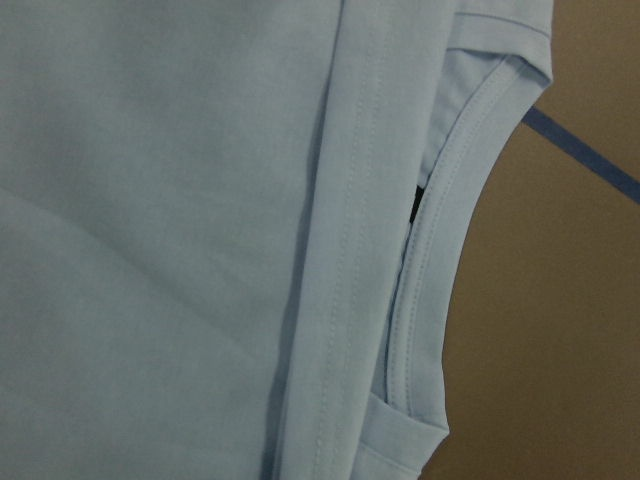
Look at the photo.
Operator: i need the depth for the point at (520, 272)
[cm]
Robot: I'd estimate 20.3 cm.
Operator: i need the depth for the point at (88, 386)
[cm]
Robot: I'd estimate 14.8 cm.
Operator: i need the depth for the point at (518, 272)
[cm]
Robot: I'd estimate 20.3 cm.
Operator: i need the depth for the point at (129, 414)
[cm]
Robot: I'd estimate 15.1 cm.
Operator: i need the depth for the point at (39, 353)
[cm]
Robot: I'd estimate 14.5 cm.
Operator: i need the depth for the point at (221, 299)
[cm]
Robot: I'd estimate 16.2 cm.
